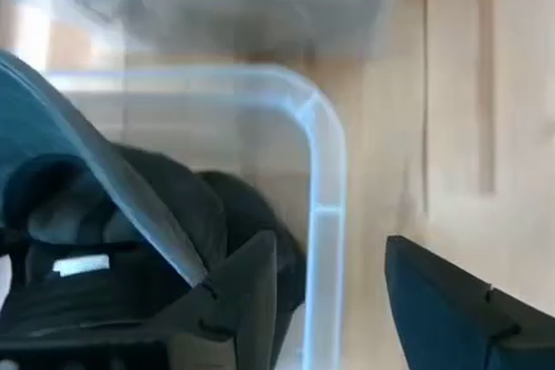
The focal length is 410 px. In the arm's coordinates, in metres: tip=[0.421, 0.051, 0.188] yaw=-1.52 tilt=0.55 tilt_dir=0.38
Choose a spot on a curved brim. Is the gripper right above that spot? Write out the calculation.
Curved brim: pixel (14, 112)
Going straight down, the gripper lands at: (366, 251)
Gap right in the image ≈ -0.139 m
Gap up in the image ≈ 0.058 m
Image right, in the arm's axes = (cos(yaw), sin(yaw)) = (cos(-1.52), sin(-1.52)) = (0.051, -0.999)
Image up, in the arm's axes = (-sin(yaw), cos(yaw)) = (0.999, 0.051)
Move = gap right · image right + gap up · image up = -0.139 · (0.051, -0.999) + 0.058 · (0.999, 0.051) = (0.051, 0.142) m
New position = tip + move = (0.421, 0.051) + (0.051, 0.142) = (0.472, 0.193) m
Length of the move = √(0.051² + 0.142²) = 0.151 m
Lined up (within 0.02 m)? 0.151 ≥ 0.02, so no
